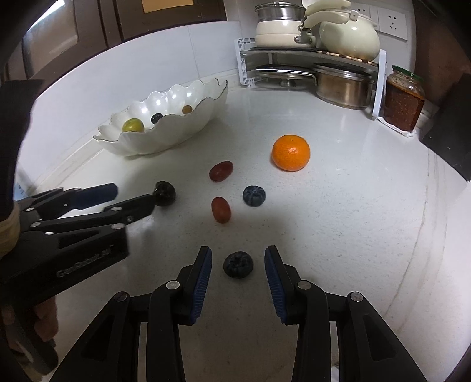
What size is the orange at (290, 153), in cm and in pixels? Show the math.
Real size ≈ 4.4 cm
Opposite edges: (271, 150), (310, 156)
Apparent size = √((310 − 271)² + (156 − 150)²) = 39 px
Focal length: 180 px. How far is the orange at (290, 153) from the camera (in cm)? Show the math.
Distance from the camera = focal length × real size / apparent size = 180 × 4.4 / 39 = 20.3 cm
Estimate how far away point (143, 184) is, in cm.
23.2
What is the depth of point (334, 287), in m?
0.116
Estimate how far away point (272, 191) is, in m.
0.190
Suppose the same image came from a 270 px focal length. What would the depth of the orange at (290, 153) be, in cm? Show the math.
Distance from the camera = focal length × real size / apparent size = 270 × 4.4 / 39 = 30.5 cm
